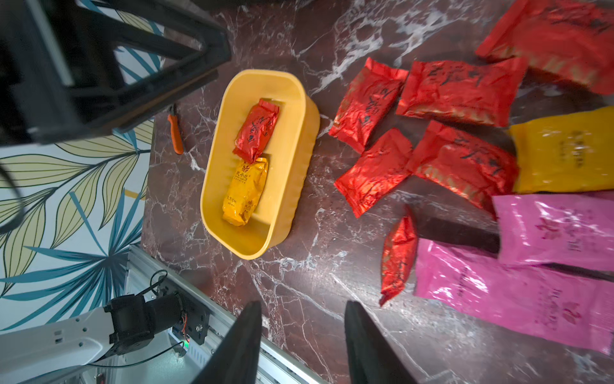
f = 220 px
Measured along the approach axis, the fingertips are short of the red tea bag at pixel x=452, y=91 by 6.5 in.
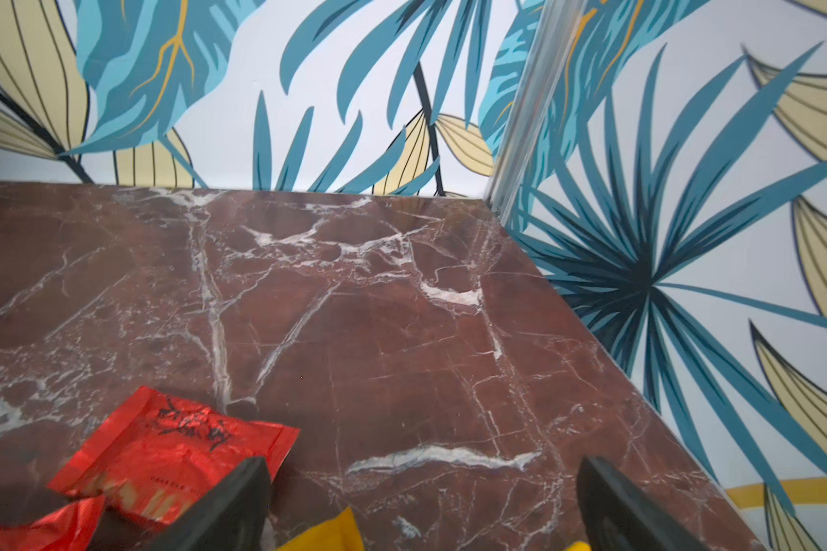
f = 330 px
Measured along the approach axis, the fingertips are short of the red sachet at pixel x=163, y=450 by 1.9 in.
